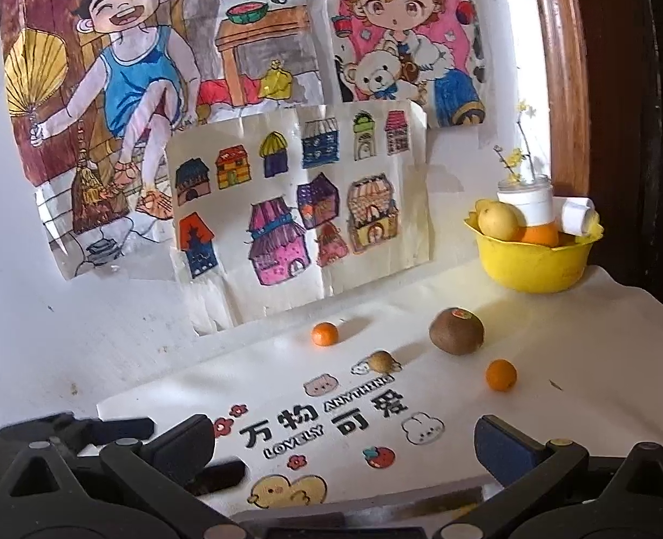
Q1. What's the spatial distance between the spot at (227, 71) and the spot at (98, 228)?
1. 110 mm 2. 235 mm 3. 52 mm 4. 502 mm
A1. 2. 235 mm

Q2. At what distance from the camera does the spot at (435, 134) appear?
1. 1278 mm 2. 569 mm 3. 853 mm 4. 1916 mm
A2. 2. 569 mm

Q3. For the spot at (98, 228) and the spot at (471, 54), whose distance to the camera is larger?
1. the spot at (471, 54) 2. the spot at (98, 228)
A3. 1. the spot at (471, 54)

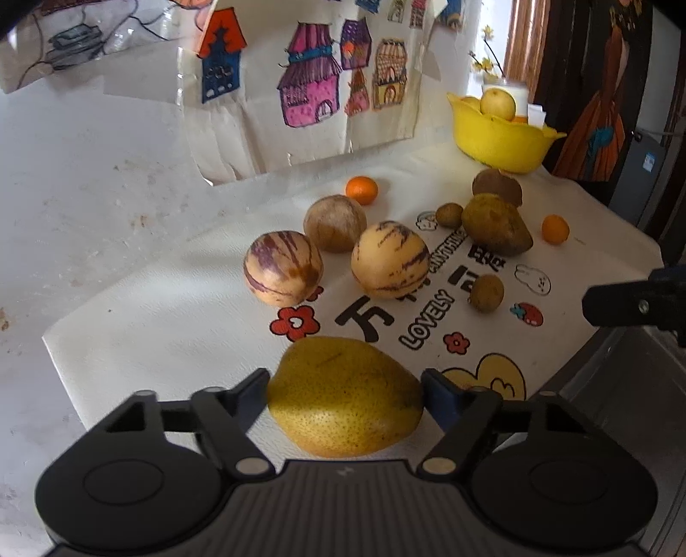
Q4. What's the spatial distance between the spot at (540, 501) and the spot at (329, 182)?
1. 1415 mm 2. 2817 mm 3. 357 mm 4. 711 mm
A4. 3. 357 mm

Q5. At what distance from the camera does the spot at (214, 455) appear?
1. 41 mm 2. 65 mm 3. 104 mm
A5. 2. 65 mm

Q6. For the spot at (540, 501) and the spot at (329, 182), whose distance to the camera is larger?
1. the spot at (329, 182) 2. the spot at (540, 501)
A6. 1. the spot at (329, 182)

